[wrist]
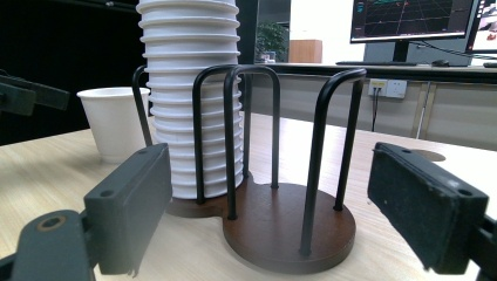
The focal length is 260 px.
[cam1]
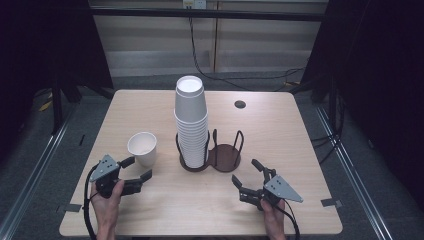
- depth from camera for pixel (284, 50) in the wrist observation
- About 4.470 metres
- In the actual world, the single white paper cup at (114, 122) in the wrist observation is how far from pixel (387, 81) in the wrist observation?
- About 1.373 metres
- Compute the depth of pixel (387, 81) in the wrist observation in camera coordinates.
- About 1.322 metres
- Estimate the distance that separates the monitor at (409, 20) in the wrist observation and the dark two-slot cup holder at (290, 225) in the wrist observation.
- About 1.797 metres
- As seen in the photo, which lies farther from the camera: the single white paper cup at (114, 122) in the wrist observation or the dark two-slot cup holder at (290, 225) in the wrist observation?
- The single white paper cup
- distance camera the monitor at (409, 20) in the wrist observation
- About 1.516 metres
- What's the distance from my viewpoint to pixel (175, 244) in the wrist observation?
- About 0.195 metres
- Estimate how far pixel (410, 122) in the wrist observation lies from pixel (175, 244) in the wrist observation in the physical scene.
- About 1.467 metres
